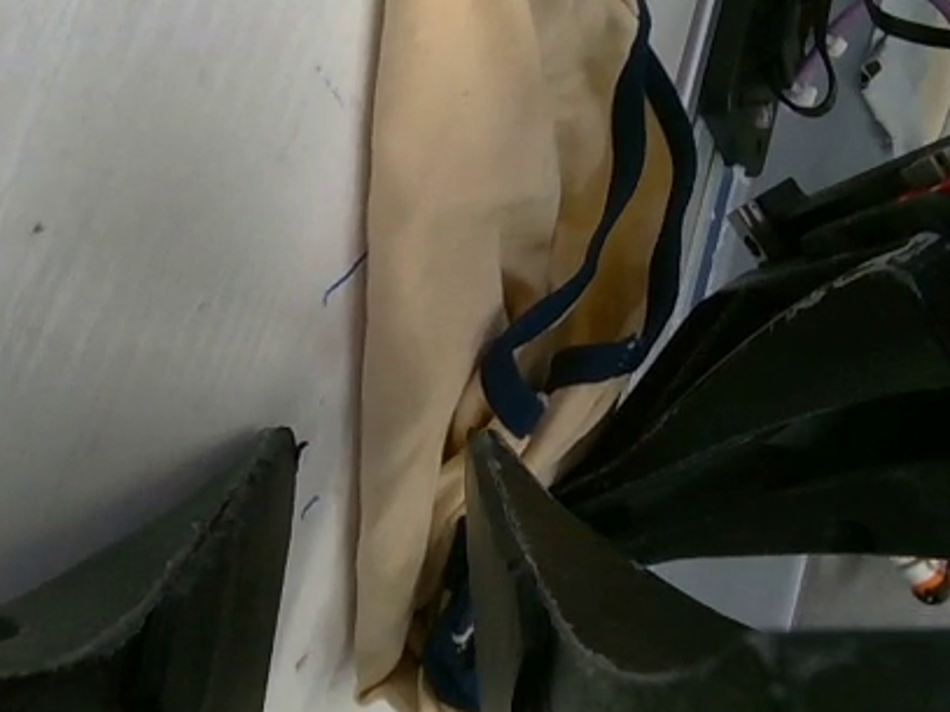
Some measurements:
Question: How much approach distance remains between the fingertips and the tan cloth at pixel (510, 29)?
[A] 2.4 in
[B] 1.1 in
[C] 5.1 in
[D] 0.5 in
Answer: A

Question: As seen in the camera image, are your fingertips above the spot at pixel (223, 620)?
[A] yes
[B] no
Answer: A

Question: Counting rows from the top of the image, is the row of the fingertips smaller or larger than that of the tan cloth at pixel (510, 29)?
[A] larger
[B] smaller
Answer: A

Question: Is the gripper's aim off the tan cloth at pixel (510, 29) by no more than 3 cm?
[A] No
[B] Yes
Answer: A

